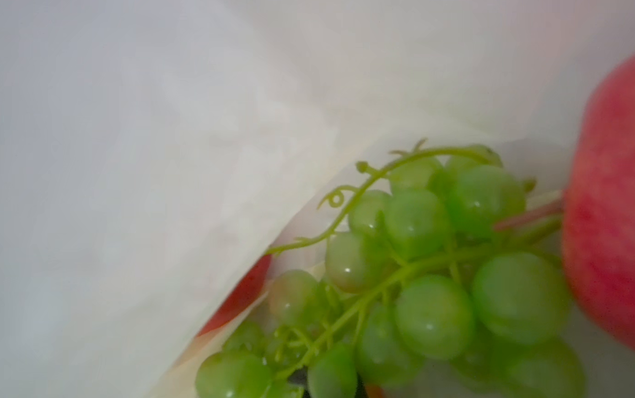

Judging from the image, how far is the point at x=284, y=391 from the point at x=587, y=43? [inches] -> 6.3
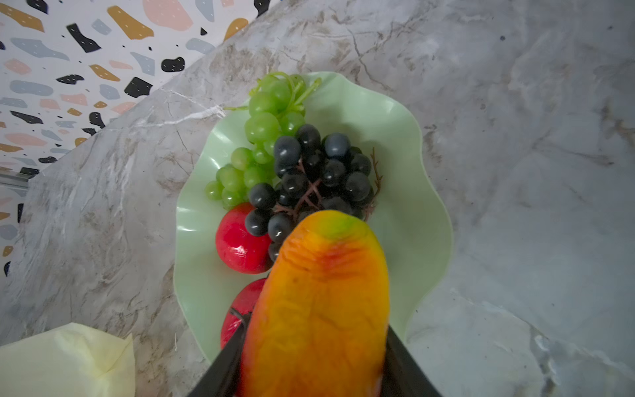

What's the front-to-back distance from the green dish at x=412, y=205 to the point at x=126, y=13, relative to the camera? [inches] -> 7.5
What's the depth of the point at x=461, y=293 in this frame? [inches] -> 6.3
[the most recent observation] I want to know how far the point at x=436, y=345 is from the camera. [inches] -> 6.3
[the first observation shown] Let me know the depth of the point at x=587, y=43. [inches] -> 4.0
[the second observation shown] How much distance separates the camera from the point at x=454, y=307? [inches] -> 6.3
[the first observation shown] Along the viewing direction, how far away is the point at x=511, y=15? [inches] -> 4.9
